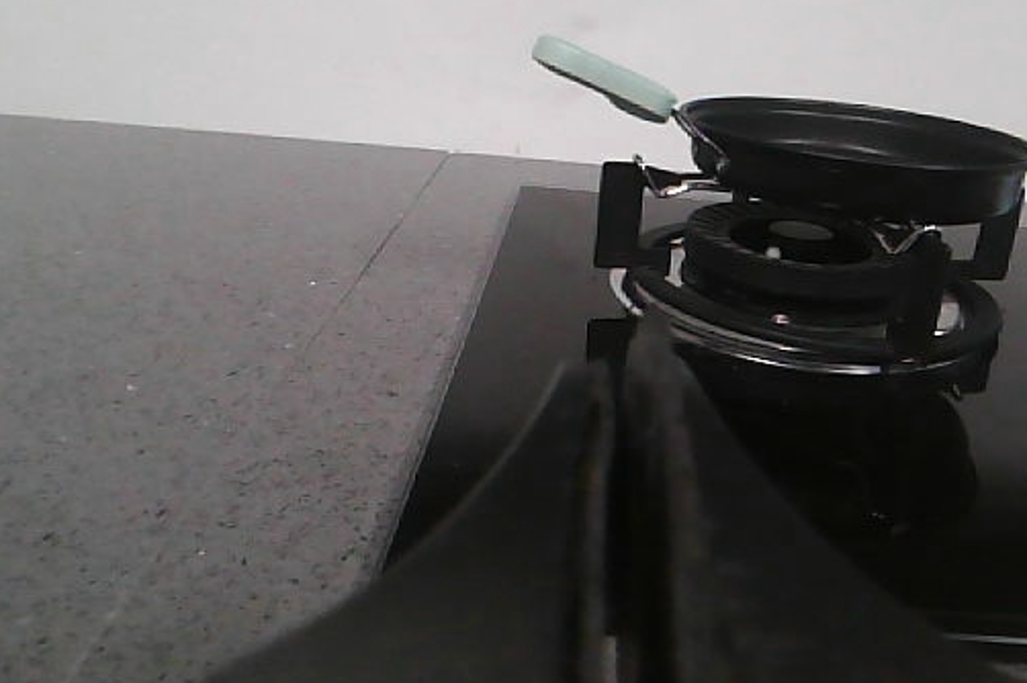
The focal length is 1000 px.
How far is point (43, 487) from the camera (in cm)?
29.5
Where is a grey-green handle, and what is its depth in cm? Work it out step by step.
Position in the image: (629, 88)
Edges: (537, 45), (673, 112)
Apparent size = √((673 − 537)² + (112 − 45)²) = 152 px
Real size ≈ 6.2 cm
Distance = focal length × real size / apparent size = 1000 × 6.2 / 152 = 40.8 cm
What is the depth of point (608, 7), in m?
0.718
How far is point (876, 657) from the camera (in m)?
0.062
